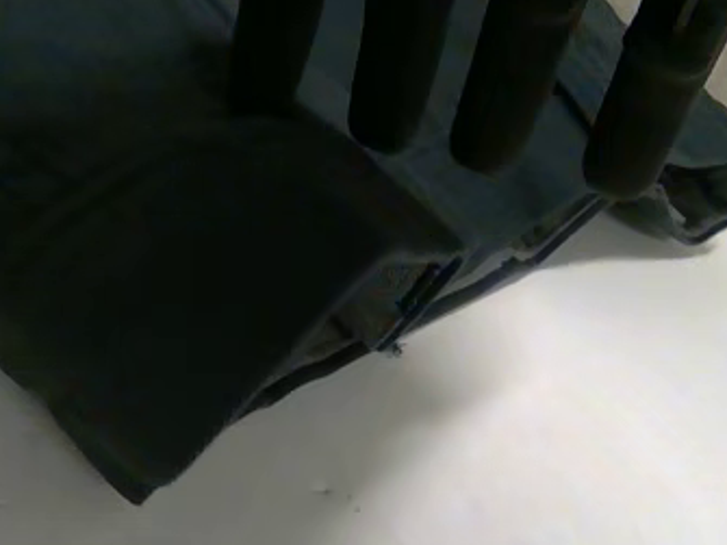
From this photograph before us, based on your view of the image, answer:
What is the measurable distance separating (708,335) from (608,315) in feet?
0.215

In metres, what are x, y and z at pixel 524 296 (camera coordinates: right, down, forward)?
(0.048, 0.008, 0.266)

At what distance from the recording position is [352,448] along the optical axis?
0.177m

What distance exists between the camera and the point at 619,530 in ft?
0.708

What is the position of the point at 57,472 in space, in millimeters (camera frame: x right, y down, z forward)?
(-49, 32, 131)

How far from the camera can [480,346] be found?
233mm

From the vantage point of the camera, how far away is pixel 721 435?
286 mm

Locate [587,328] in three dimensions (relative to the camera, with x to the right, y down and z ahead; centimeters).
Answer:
(7.0, 1.8, 27.8)

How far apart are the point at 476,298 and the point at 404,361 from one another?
47mm

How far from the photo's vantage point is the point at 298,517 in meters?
0.155

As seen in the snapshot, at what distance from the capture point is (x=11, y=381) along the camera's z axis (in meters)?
0.136

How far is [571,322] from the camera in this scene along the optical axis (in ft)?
0.900

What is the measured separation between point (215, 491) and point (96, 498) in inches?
0.90

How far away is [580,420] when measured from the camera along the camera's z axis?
0.239m

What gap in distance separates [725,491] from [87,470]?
0.202 m

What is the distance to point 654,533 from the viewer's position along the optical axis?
22.5 centimetres
